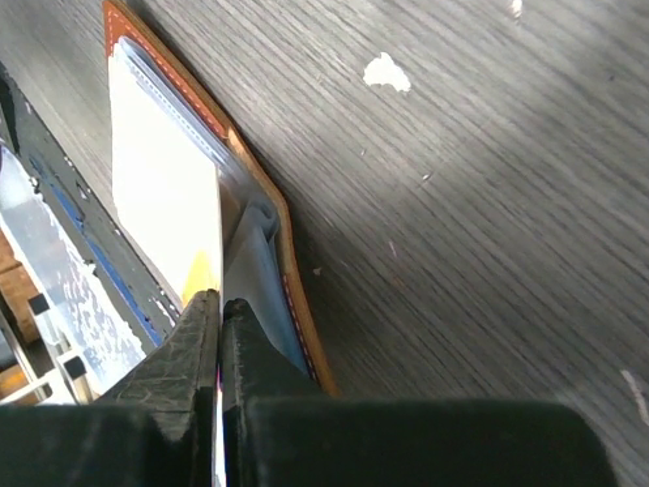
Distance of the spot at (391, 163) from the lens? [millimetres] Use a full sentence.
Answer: The distance from the camera to the spot at (391, 163) is 110mm.
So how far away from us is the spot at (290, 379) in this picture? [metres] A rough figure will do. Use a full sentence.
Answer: The distance from the camera to the spot at (290, 379) is 0.09m.
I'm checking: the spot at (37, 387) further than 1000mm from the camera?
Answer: Yes
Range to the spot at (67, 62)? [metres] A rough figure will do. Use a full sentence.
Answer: Looking through the camera, the spot at (67, 62) is about 0.23m away.
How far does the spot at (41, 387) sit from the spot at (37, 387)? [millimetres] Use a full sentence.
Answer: The straight-line distance between the spot at (37, 387) and the spot at (41, 387) is 32mm.
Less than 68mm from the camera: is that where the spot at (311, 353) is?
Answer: No
